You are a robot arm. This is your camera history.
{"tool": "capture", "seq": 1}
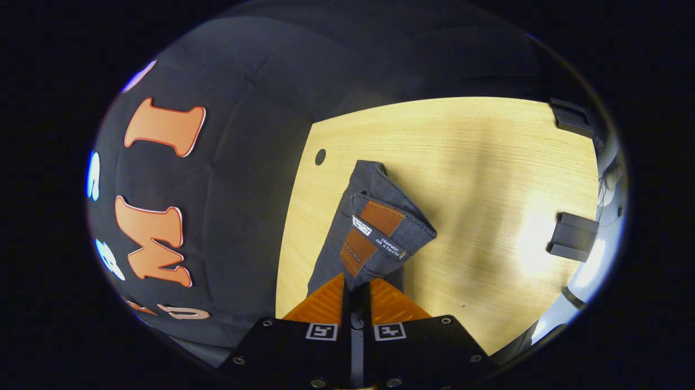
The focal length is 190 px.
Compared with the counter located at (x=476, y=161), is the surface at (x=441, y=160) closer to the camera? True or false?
false
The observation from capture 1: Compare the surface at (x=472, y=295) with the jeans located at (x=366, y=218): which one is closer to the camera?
the jeans located at (x=366, y=218)
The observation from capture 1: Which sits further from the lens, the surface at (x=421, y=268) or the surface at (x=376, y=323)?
the surface at (x=421, y=268)
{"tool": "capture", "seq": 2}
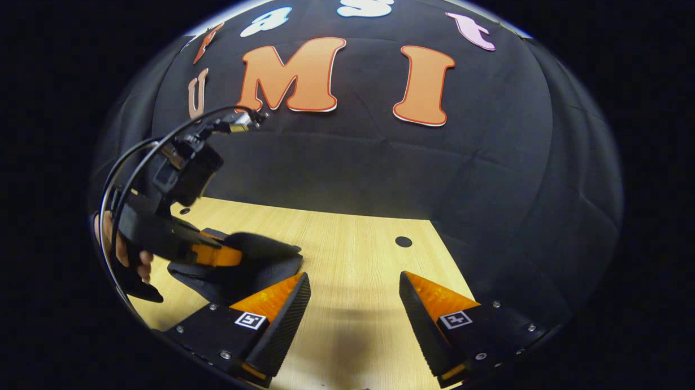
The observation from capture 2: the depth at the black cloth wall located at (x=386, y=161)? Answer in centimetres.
about 55.1 centimeters
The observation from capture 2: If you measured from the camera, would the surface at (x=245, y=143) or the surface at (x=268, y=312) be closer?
the surface at (x=268, y=312)
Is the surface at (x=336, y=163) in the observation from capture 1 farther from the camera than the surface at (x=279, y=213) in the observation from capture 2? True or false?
false
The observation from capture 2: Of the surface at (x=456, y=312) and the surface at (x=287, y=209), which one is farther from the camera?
the surface at (x=287, y=209)
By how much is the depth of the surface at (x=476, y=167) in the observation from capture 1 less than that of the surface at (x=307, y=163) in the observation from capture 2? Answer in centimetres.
36.9 centimeters
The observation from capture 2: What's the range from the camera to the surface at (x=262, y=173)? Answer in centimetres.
about 60.5 centimeters
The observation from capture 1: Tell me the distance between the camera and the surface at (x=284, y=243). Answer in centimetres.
about 64.3 centimeters
